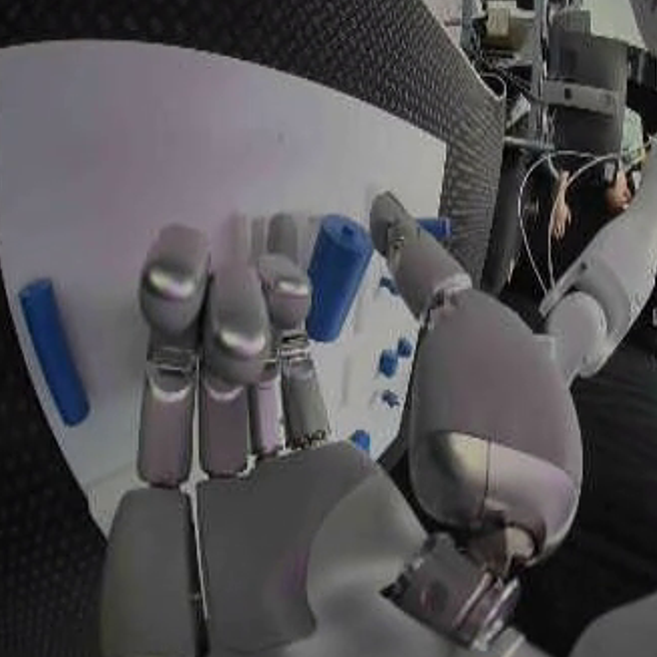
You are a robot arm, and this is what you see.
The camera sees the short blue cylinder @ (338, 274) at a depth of 15.6 cm.
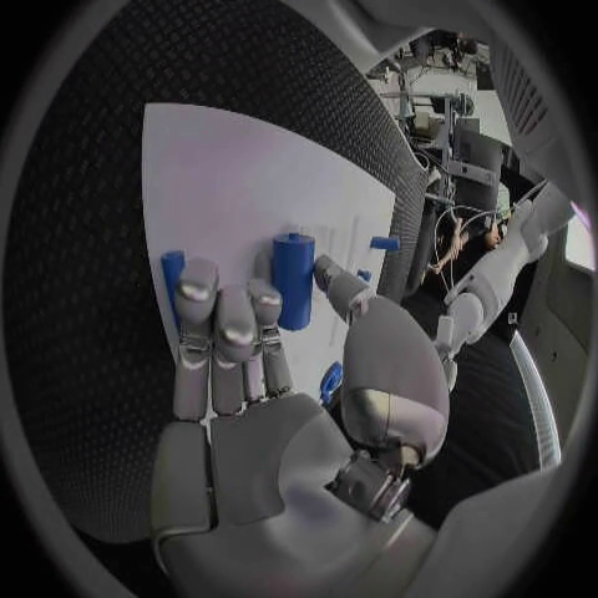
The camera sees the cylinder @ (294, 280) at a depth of 13.8 cm.
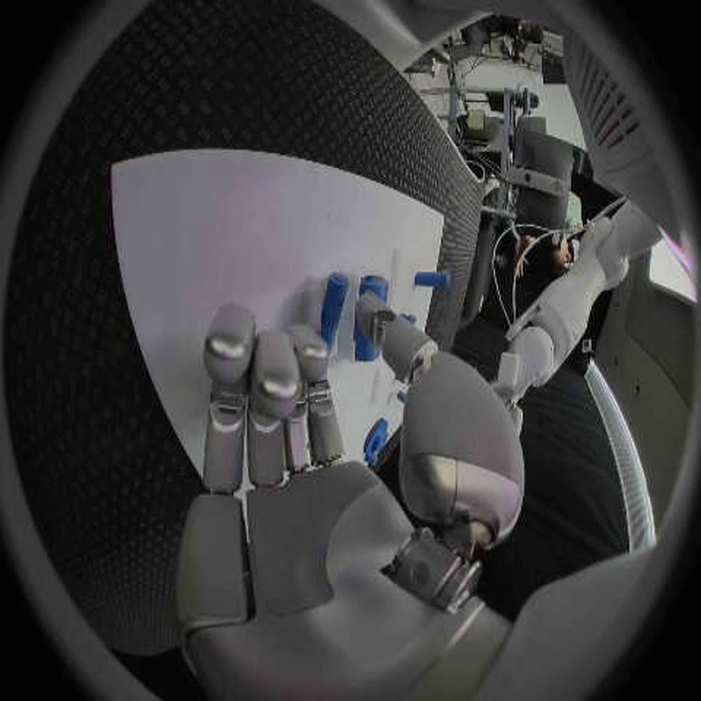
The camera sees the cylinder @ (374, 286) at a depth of 15.3 cm.
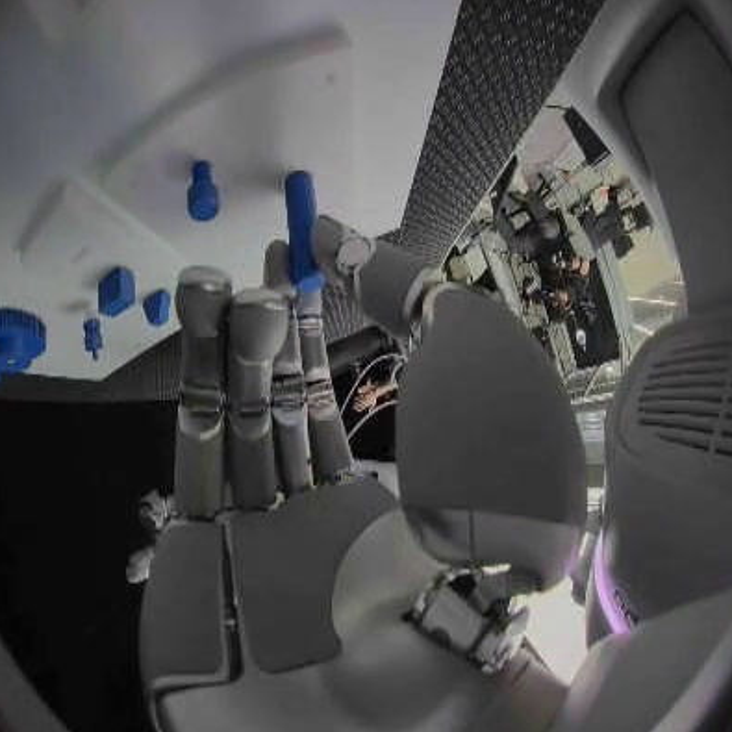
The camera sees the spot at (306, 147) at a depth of 10.3 cm.
